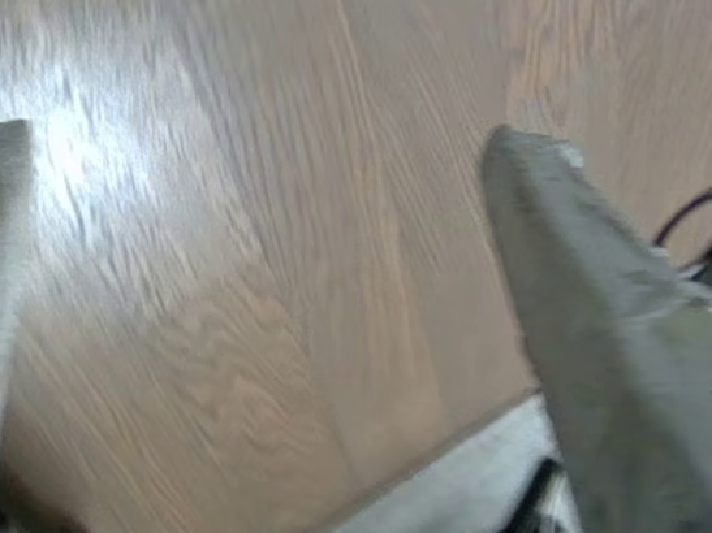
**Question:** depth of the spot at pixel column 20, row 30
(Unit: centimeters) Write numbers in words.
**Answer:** Forty-nine centimetres.

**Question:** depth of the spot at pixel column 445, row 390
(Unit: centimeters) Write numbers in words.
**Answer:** One hundred two centimetres.

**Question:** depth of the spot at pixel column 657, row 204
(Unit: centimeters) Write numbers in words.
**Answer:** One hundred two centimetres.

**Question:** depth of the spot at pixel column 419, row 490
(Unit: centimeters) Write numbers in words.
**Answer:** One hundred ten centimetres.

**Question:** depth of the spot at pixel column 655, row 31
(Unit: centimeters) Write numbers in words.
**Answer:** Eighty-three centimetres.

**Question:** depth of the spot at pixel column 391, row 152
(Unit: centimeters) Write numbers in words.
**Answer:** Seventy-four centimetres.

